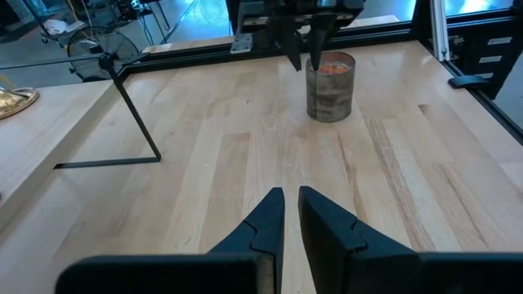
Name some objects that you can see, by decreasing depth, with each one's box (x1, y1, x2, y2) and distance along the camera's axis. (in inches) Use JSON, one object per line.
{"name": "gray metal cup", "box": [306, 52, 355, 122], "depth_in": 15.6}
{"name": "black metal bracket", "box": [0, 53, 162, 169], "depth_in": 12.5}

